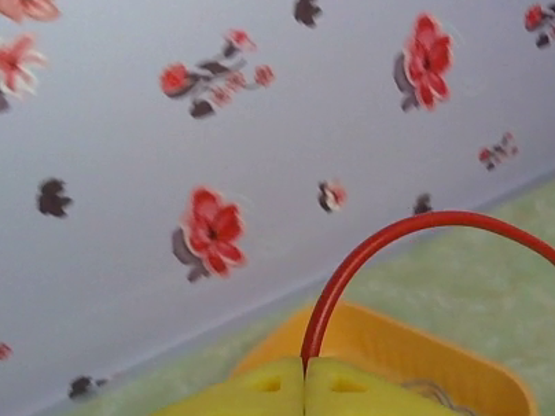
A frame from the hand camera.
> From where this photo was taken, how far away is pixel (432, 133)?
roughly 69.8 cm
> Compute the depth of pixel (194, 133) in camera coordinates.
roughly 58.2 cm
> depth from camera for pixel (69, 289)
roughly 59.6 cm
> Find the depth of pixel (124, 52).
roughly 52.7 cm
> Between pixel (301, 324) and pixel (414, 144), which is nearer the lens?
pixel (301, 324)
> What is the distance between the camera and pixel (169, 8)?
roughly 52.6 cm
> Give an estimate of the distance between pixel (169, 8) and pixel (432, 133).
roughly 36.7 cm
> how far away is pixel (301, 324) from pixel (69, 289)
roughly 25.6 cm
